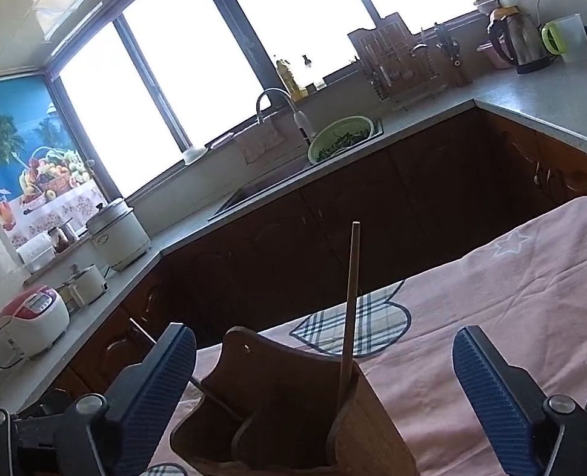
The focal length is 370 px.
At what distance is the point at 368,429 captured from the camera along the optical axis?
19.9 centimetres

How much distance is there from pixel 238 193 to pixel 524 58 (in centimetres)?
140.6

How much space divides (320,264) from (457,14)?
146.7 centimetres

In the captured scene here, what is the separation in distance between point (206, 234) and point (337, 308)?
109.4 centimetres

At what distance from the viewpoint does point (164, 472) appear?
376 mm

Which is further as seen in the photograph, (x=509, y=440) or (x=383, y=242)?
(x=383, y=242)

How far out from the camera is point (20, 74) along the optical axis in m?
1.669

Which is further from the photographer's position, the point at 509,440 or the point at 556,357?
the point at 556,357

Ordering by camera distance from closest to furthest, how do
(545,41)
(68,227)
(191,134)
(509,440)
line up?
(509,440) → (545,41) → (68,227) → (191,134)

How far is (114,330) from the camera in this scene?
3.904ft

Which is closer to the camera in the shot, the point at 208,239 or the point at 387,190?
the point at 387,190

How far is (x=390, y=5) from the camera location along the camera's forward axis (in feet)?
5.241

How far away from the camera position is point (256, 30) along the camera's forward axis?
1.745 metres

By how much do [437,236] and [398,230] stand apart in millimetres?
155

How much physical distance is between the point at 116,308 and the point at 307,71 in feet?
4.619

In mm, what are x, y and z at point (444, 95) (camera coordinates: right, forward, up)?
(610, 1355, 584)

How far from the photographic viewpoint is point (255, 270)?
156.8cm

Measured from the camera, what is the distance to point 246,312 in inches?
65.91

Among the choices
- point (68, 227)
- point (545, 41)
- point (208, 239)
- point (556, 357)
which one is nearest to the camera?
point (556, 357)

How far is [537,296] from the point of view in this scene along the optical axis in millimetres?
321

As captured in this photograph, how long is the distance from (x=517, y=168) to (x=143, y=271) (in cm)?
140.4

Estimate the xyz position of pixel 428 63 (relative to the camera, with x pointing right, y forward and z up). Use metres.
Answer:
(0.595, 1.459, 0.781)

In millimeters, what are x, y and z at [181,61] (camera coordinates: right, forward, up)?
(-646, 1867, 980)
